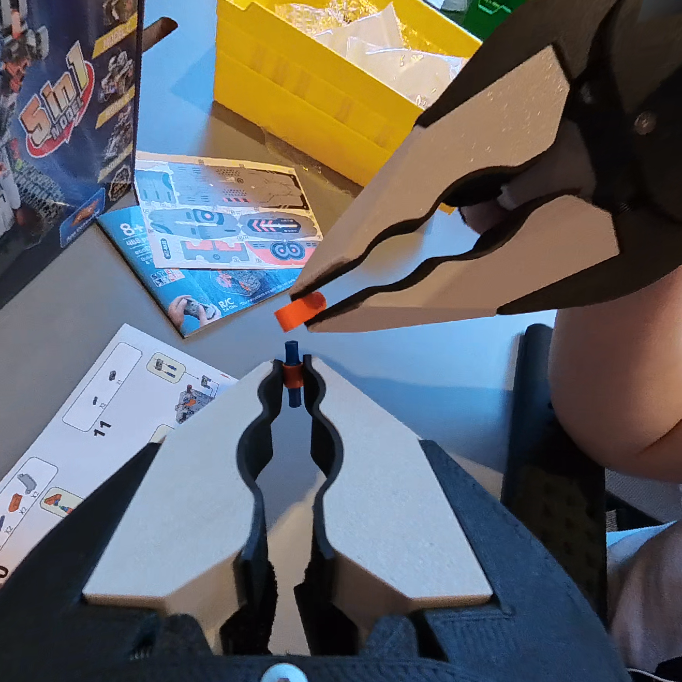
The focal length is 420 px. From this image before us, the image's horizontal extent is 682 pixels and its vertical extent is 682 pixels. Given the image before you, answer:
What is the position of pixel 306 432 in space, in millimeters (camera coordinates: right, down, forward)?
(-28, 76, 318)

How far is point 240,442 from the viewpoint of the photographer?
0.09 m

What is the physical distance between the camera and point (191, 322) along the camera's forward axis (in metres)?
0.32

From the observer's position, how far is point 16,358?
255 millimetres

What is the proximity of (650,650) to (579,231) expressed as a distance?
1.088 feet

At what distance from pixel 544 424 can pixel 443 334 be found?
127 millimetres

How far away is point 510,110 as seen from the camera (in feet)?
0.46

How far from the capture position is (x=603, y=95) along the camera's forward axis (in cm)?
14.5

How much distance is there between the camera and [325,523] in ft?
0.23

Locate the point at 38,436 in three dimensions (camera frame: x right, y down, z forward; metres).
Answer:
(-0.190, 0.062, 0.236)

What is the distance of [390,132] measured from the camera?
452mm

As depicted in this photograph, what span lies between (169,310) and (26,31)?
0.17 meters

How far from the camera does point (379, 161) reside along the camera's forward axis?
478 millimetres

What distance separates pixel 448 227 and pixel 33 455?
48.3cm

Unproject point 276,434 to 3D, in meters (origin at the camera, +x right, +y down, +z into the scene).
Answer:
(-0.050, 0.075, 0.307)

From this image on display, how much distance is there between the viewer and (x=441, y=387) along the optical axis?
0.40m

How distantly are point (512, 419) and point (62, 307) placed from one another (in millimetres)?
404
